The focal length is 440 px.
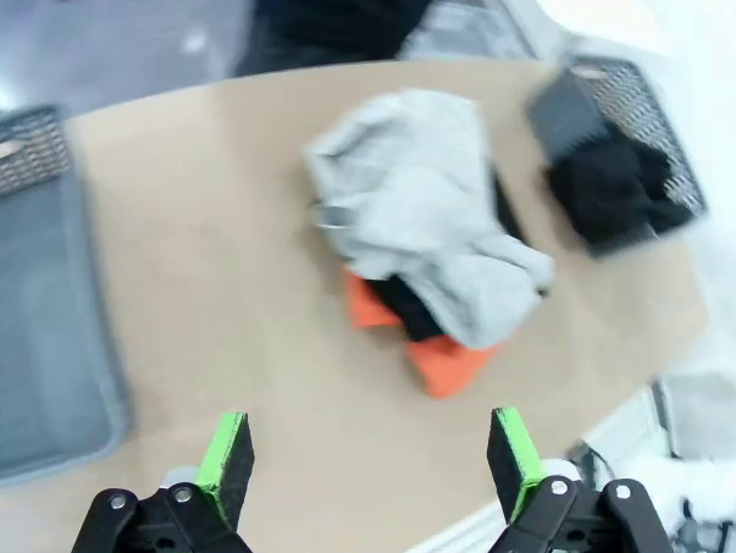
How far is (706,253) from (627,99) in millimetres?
1246

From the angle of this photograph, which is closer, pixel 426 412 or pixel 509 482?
pixel 509 482

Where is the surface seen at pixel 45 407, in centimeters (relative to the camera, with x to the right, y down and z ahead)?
(-31.4, 12.8, 33.6)

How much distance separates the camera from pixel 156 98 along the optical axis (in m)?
0.459

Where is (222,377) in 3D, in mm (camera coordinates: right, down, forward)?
(-142, 99, 408)

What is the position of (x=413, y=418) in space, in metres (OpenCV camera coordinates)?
(0.049, 0.153, 0.460)

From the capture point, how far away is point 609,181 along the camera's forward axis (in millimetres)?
500

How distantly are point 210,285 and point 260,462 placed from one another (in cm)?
18.4

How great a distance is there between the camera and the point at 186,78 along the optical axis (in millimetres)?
1411

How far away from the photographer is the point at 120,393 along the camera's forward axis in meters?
0.331

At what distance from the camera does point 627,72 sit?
0.626 metres

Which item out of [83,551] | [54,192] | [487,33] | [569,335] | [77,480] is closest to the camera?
[83,551]

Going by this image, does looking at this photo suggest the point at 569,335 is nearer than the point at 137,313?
No

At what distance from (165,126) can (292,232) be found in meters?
0.199

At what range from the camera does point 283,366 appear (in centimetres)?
43.0

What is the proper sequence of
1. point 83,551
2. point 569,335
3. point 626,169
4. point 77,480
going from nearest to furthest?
1. point 83,551
2. point 77,480
3. point 626,169
4. point 569,335

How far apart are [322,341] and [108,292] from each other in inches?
8.97

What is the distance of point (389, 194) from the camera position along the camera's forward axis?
0.369 meters

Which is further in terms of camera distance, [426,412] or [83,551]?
[426,412]

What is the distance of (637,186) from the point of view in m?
0.486

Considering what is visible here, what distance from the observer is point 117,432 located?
0.846 ft

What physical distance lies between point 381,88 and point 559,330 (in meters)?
0.403

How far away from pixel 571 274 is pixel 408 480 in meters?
0.362
